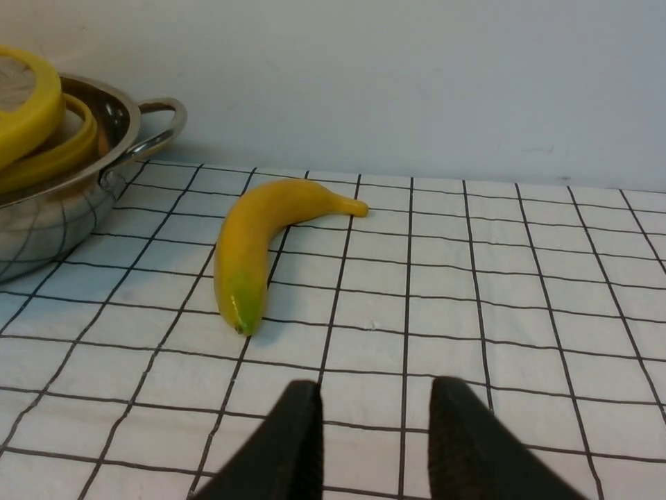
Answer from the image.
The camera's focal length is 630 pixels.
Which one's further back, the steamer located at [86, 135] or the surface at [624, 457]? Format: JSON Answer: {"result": "steamer located at [86, 135]"}
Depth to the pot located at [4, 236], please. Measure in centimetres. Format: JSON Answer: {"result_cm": 39.0}
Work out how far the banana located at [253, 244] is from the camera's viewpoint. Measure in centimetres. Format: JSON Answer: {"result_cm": 42.5}
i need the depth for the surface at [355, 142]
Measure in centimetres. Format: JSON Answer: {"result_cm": 57.3}
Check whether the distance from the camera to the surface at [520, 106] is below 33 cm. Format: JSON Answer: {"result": false}
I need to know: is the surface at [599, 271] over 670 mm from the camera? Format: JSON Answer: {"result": false}
